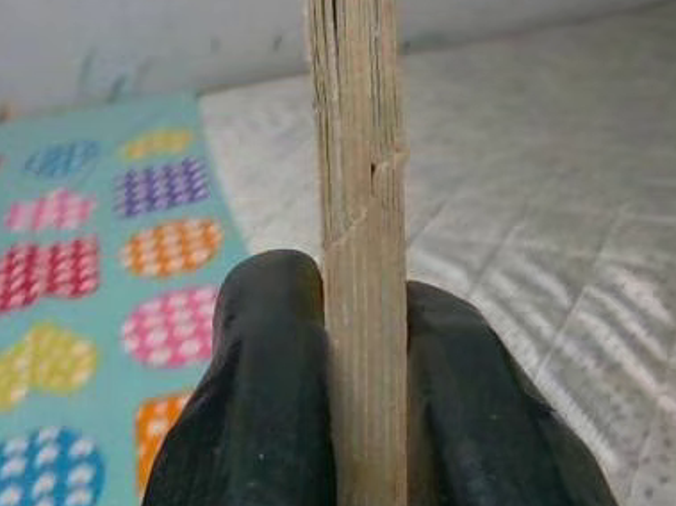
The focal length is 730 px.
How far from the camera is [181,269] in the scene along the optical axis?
2.774ft

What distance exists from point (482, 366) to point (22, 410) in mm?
684

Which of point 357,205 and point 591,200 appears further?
point 591,200

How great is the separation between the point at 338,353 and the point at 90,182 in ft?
3.504

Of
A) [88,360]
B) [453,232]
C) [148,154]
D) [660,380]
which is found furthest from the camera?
[148,154]

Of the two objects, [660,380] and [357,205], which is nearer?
[357,205]

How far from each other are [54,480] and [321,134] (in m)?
0.597

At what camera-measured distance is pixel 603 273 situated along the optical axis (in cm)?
76.0

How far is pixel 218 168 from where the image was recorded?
1.086 meters

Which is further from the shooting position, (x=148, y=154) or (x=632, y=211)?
(x=148, y=154)

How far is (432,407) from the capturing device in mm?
68

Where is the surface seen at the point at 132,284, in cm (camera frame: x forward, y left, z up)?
(82.9, 23.8, -3.6)

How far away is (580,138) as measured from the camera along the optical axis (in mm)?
1052

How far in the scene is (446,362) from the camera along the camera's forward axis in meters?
0.072

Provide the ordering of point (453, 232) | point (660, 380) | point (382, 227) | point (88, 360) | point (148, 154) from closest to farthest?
point (382, 227)
point (660, 380)
point (88, 360)
point (453, 232)
point (148, 154)

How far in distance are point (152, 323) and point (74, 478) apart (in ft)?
0.679

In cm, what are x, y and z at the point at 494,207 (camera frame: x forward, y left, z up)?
(90.0, -19.2, 5.6)

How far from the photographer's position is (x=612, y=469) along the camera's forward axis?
545 mm

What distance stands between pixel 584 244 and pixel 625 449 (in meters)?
0.297

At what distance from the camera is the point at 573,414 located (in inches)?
23.46

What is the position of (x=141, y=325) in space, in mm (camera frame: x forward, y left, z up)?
(760, 208, -77)

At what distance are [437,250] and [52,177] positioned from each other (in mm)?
621

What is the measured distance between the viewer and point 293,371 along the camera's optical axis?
2.79 inches
